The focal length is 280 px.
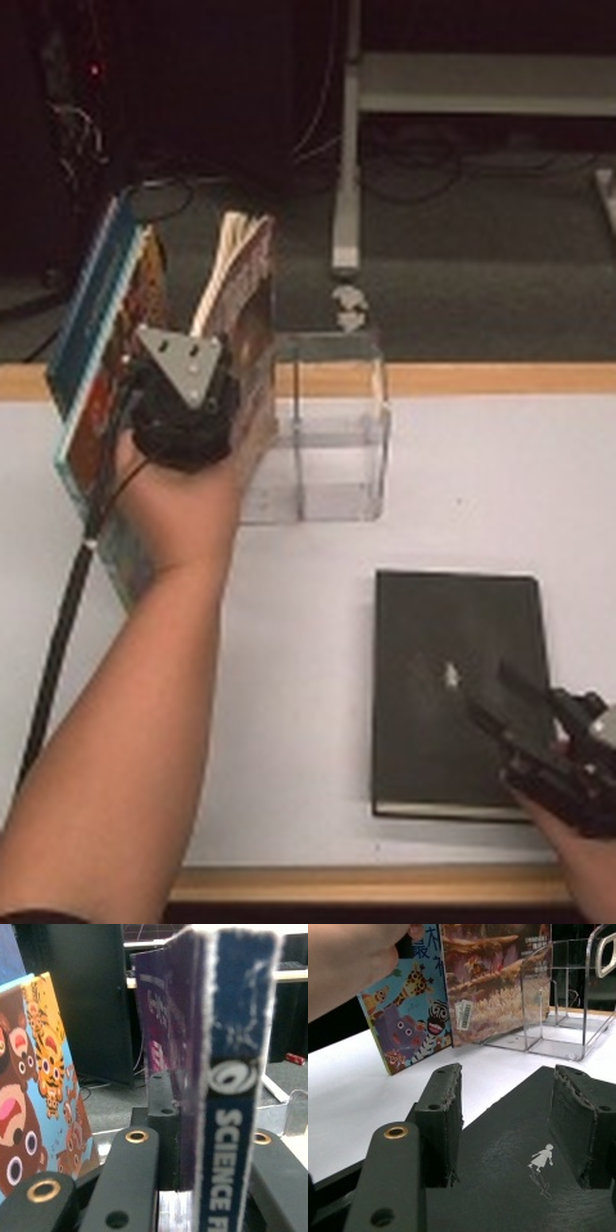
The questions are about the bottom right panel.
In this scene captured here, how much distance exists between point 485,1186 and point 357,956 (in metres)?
0.22

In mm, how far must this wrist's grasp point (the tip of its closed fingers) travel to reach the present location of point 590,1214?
82

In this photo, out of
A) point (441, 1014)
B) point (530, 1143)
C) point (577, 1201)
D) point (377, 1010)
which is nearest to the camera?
point (577, 1201)

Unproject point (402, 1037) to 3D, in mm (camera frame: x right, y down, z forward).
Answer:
(-82, -56, 397)

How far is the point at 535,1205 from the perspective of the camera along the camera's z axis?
0.471 ft

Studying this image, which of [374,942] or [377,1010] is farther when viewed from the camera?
[377,1010]

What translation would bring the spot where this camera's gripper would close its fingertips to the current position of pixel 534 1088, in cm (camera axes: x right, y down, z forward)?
(4.4, 0.3, 12.3)

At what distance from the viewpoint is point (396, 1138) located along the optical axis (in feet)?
0.23

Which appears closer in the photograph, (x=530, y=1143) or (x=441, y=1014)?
(x=530, y=1143)

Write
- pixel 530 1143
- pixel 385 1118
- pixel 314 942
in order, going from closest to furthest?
pixel 530 1143 → pixel 314 942 → pixel 385 1118

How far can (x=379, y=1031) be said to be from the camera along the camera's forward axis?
374mm

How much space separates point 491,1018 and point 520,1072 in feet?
0.36

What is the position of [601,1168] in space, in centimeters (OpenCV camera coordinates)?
(3.8, 2.5, 7.4)

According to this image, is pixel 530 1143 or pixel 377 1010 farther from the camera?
pixel 377 1010

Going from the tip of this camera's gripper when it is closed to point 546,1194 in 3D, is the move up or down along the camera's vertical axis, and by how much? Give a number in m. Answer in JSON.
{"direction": "down", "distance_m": 0.057}

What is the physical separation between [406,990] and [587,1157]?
357 millimetres

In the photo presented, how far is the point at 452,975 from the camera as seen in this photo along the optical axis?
35.3 cm

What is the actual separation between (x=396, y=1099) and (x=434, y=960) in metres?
0.20

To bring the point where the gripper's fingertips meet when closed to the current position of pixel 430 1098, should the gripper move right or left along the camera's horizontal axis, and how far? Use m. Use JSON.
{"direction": "left", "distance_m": 0.027}

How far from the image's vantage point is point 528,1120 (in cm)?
19.8

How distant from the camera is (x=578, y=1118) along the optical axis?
8.0 cm

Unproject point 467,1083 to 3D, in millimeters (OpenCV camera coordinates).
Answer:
(8, 7, 345)

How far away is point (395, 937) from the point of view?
0.28m

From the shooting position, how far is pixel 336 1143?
0.29 metres

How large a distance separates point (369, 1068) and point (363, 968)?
0.647ft

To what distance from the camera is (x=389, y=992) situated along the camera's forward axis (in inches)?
14.60

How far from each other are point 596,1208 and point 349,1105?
29.8 centimetres
